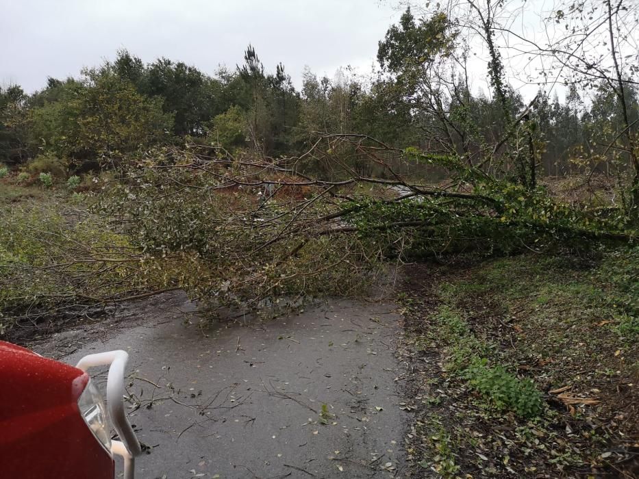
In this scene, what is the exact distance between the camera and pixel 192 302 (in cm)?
671

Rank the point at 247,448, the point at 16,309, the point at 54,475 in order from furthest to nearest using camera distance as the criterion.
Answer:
the point at 16,309, the point at 247,448, the point at 54,475

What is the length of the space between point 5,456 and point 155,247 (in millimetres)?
4851

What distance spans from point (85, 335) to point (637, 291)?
7.01 m

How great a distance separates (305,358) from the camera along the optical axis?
4516 mm

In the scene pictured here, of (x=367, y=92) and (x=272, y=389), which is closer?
(x=272, y=389)

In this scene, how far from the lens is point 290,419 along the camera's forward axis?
330 centimetres

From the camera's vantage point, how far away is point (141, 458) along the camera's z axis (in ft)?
9.38

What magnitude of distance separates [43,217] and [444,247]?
287 inches

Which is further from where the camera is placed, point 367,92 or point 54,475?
point 367,92

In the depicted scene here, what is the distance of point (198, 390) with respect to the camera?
151 inches

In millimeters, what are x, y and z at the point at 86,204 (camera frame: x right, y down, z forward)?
(-3764, -570, 6684)

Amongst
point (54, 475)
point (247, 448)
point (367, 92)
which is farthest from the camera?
point (367, 92)

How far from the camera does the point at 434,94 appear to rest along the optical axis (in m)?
12.2

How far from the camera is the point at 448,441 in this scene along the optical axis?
2.94m

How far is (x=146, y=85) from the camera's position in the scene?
85.0 feet

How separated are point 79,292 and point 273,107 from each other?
21768 millimetres

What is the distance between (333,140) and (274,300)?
10.3 ft

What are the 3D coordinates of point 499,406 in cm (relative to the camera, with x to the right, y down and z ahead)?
(145, 135, 333)

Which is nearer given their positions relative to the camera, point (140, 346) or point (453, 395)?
point (453, 395)

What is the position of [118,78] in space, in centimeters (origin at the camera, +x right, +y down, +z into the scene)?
(-1009, -811, 2078)

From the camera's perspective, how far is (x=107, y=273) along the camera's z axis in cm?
636

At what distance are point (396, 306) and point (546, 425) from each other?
3240 mm
